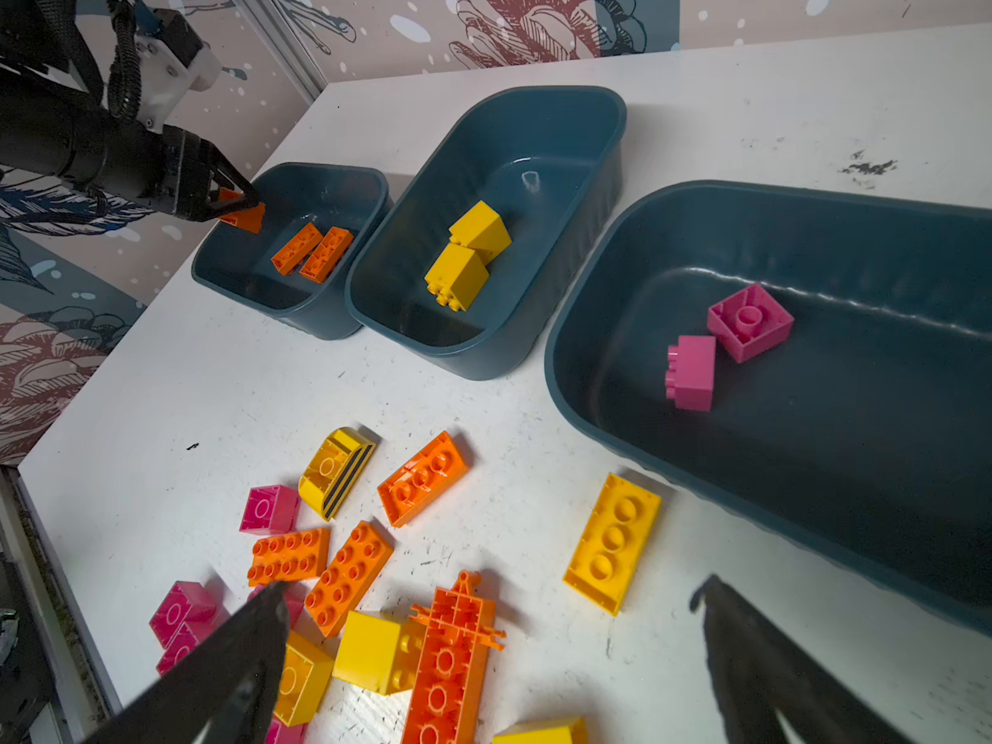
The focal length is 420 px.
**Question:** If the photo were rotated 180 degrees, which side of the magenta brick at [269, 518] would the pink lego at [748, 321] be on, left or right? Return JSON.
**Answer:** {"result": "left"}

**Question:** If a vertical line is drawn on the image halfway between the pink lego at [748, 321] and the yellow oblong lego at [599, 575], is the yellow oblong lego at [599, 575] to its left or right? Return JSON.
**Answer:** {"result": "left"}

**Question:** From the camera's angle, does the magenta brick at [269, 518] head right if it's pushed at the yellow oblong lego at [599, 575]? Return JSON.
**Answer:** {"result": "yes"}

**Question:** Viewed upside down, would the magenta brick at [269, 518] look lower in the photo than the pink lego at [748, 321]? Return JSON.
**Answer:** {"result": "no"}

